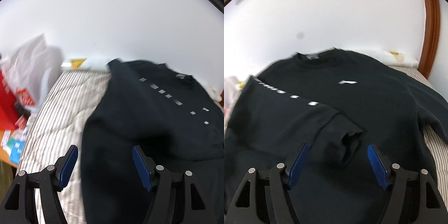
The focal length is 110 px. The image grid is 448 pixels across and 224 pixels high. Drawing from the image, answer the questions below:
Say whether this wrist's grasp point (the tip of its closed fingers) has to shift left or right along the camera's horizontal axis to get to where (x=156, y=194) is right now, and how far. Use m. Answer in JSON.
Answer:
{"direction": "right", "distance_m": 0.036}

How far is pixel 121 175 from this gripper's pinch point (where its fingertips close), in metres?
0.051

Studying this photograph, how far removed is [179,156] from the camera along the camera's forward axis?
15.6 cm

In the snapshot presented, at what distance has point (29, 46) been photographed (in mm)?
211

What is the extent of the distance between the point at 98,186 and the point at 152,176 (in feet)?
0.299

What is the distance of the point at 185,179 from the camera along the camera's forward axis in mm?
54

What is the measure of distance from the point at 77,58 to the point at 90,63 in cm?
6.6

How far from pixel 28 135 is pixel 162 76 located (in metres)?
0.433

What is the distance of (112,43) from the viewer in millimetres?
327

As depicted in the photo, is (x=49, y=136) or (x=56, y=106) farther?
(x=56, y=106)

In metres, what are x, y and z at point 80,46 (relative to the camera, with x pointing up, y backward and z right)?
(0.241, -0.323, -0.107)

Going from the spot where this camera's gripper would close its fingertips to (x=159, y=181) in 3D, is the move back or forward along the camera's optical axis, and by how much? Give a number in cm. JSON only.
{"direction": "back", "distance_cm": 7.1}

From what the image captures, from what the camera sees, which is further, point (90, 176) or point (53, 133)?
point (53, 133)

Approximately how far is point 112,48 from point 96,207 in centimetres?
43.0

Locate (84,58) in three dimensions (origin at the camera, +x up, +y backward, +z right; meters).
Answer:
(0.195, -0.345, -0.096)

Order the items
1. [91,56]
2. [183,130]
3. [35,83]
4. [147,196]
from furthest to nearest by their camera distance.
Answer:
[91,56]
[35,83]
[183,130]
[147,196]

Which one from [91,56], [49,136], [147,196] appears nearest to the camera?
[147,196]

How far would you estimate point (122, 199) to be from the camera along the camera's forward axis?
10.9 centimetres

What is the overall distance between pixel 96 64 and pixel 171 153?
0.328 metres

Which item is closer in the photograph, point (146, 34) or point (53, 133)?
point (53, 133)

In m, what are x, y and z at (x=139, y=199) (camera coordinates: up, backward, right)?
(-0.122, -0.110, 0.042)

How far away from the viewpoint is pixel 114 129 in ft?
0.585

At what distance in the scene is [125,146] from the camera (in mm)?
164

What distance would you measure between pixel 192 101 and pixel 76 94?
0.383 meters

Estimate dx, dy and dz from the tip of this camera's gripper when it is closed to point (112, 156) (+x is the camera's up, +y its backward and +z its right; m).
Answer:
(-0.022, -0.025, 0.010)

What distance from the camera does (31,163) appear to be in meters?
0.124

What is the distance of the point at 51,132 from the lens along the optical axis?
174 millimetres
